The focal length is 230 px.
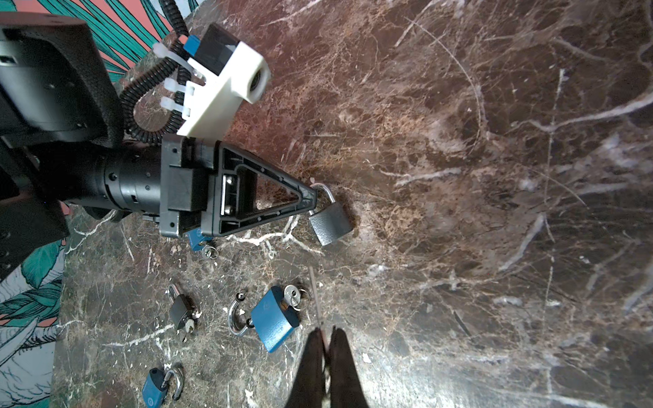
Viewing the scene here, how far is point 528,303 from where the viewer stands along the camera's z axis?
0.144 meters

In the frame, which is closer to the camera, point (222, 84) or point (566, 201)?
point (566, 201)

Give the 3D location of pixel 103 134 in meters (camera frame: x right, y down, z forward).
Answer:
(-0.154, -0.051, 0.160)

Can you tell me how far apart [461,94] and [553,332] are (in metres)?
0.160

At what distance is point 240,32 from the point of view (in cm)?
31.6

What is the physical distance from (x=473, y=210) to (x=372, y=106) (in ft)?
0.389

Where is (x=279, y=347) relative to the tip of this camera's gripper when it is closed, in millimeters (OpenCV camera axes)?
(-44, 79, 140)

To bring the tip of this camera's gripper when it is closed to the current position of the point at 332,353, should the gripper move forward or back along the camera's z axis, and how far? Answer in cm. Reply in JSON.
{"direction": "back", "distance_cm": 1.8}

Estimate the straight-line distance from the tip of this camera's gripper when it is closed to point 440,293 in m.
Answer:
0.115

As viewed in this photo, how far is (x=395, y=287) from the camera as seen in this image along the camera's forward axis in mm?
184

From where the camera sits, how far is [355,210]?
208 mm

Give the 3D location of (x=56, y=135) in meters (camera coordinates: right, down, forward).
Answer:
(-0.168, -0.045, 0.143)

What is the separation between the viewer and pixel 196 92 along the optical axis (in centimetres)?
17.7

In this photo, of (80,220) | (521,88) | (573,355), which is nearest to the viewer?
(573,355)

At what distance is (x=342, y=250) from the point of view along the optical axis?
0.210 m

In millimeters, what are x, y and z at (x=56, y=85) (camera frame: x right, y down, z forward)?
(-154, -69, 132)

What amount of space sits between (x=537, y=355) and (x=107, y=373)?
613 mm

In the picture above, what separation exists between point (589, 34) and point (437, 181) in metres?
0.118

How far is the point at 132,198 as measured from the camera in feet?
0.562

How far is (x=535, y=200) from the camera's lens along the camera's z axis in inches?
5.81

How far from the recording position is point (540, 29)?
0.155 m

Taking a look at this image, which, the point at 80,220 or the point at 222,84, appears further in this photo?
the point at 80,220

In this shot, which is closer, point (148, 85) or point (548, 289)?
point (548, 289)

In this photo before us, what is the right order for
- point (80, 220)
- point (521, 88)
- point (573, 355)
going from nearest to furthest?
point (573, 355), point (521, 88), point (80, 220)

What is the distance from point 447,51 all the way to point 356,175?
0.381 ft

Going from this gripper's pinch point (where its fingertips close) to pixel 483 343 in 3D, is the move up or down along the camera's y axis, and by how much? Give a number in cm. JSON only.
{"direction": "down", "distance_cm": 3.3}

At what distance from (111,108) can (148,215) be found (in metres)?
0.076
